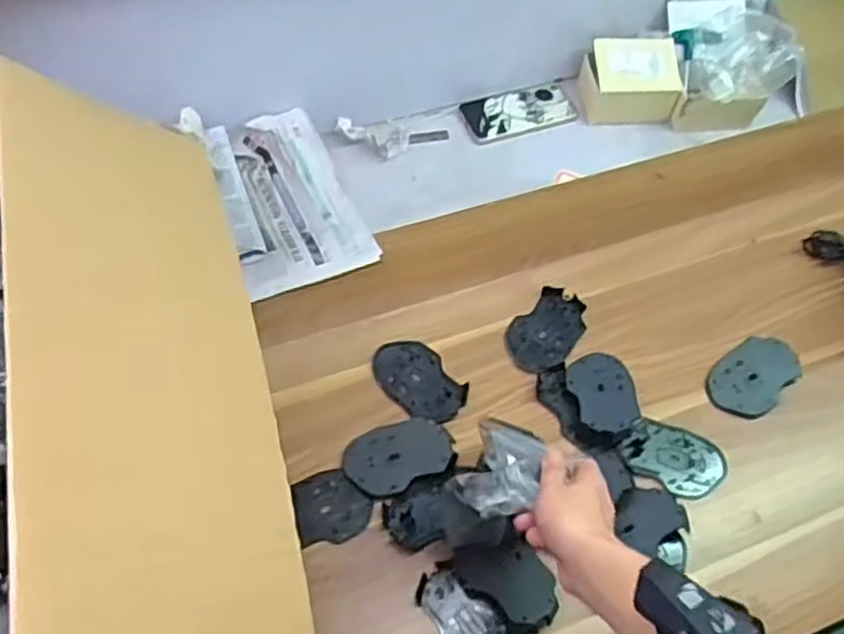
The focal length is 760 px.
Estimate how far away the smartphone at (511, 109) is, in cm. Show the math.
Edges: (465, 125), (570, 99)
Physical size across the line of sight ≈ 16.4 cm
Size in pixels = sqrt((570 - 465)^2 + (125 - 99)^2) = 108 px
Depth = focal length * physical size / size in pixels = 760 * 16.4 / 108 = 115.4 cm
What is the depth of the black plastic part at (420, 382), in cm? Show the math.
Edges: (382, 345), (455, 416)
Physical size across the line of sight ≈ 11.7 cm
Size in pixels = sqrt((455 - 382)^2 + (416 - 345)^2) = 102 px
Depth = focal length * physical size / size in pixels = 760 * 11.7 / 102 = 87.2 cm
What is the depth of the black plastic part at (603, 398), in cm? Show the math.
Edges: (602, 352), (602, 432)
Physical size across the line of sight ≈ 9.1 cm
Size in pixels = 432 - 352 = 80 px
Depth = focal length * physical size / size in pixels = 760 * 9.1 / 80 = 86.5 cm
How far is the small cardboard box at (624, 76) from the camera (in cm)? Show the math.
Edges: (577, 81), (682, 81)
Physical size across the line of sight ≈ 15.8 cm
Size in pixels = 682 - 577 = 105 px
Depth = focal length * physical size / size in pixels = 760 * 15.8 / 105 = 114.4 cm
